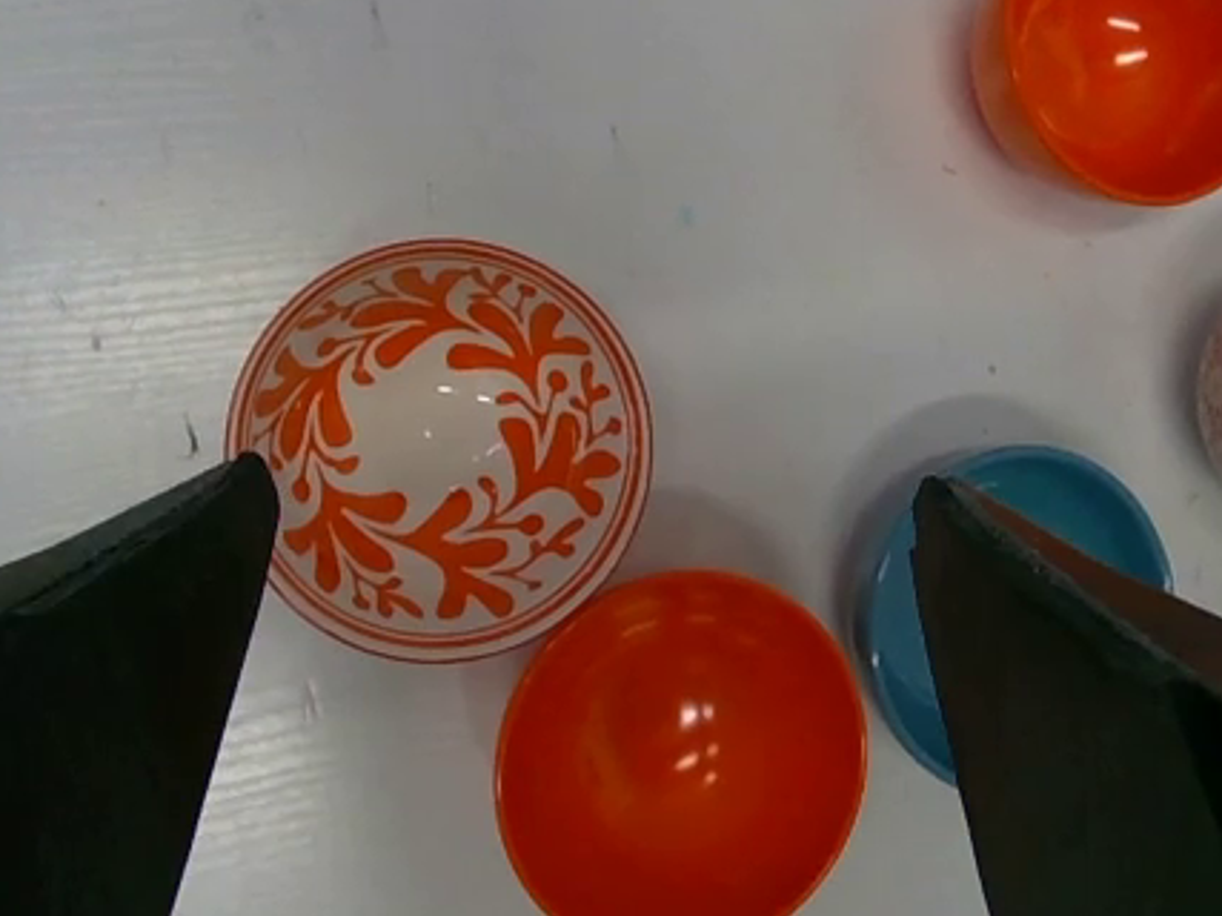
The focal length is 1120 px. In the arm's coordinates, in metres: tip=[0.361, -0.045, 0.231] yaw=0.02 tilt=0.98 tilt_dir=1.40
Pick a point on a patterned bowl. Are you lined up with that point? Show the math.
Patterned bowl: pixel (445, 405)
Where the gripper would land, going straight down: (438, 462)
Gap right in the picture ≈ 0.001 m
Gap up in the picture ≈ 0.018 m
Picture right, in the arm's axes = (cos(yaw), sin(yaw)) = (cos(0.02), sin(0.02)) = (1.000, 0.020)
Picture up, in the arm's axes = (-sin(yaw), cos(yaw)) = (-0.020, 1.000)
Move = gap right · picture right + gap up · picture up = 0.001 · (1.000, 0.020) + 0.018 · (-0.020, 1.000) = (0.001, 0.018) m
Goal = tip + move = (0.361, -0.045) + (0.001, 0.018) = (0.362, -0.027) m
Length of the move = √(0.001² + 0.018²) = 0.018 m
Lined up (within 0.02 m)? 0.018 < 0.02, so yes
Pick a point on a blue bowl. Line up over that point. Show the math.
Blue bowl: pixel (1048, 485)
Where the gripper would land, going straight down: (438, 462)
Gap right in the picture ≈ 0.210 m
Gap up in the picture ≈ -0.006 m
Picture right, in the arm's axes = (cos(yaw), sin(yaw)) = (cos(0.02), sin(0.02)) = (1.000, 0.020)
Picture up, in the arm's axes = (-sin(yaw), cos(yaw)) = (-0.020, 1.000)
Move = gap right · picture right + gap up · picture up = 0.210 · (1.000, 0.020) + (-0.006) · (-0.020, 1.000) = (0.210, -0.002) m
Goal = tip + move = (0.361, -0.045) + (0.210, -0.002) = (0.571, -0.047) m
Length of the move = √(0.210² + (-0.002)²) = 0.210 m
Lined up already (within 0.02 m)? 0.210 ≥ 0.02, so no
